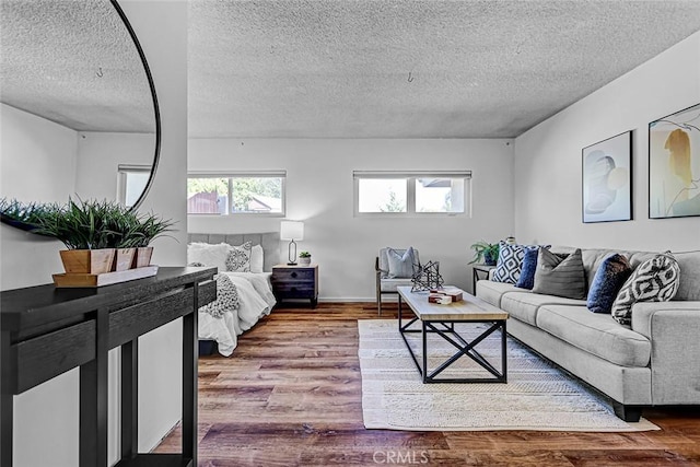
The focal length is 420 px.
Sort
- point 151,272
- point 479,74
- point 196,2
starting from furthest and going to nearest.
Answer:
point 479,74 > point 196,2 > point 151,272

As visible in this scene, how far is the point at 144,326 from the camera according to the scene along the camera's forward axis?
1.16m

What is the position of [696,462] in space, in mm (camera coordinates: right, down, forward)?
(1530, 1010, 1836)

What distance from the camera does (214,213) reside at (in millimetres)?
6215

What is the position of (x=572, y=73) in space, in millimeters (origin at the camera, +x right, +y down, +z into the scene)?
(1947, -1397, 3635)

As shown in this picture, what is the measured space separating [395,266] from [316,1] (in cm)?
364

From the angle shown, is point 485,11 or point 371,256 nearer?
point 485,11

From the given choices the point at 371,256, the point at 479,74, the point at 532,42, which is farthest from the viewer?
the point at 371,256

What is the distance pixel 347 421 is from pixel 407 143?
465 centimetres

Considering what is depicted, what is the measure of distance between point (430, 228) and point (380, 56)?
11.0ft

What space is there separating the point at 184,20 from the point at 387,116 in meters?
3.08

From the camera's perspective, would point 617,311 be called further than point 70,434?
Yes

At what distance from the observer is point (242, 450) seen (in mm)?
1953

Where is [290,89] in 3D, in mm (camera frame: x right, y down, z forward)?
(-577, -1398, 4023)

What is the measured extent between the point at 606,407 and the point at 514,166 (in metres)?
4.37

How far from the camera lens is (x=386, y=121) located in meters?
5.23

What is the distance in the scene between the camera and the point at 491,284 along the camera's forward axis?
443 centimetres

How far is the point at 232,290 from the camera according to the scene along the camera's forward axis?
12.3 feet

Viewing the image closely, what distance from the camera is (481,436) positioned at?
208 cm

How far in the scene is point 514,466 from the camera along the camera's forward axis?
1.81 m

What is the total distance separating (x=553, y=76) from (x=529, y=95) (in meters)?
0.54

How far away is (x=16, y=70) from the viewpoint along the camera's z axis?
3.68 ft

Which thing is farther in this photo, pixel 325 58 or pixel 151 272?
pixel 325 58
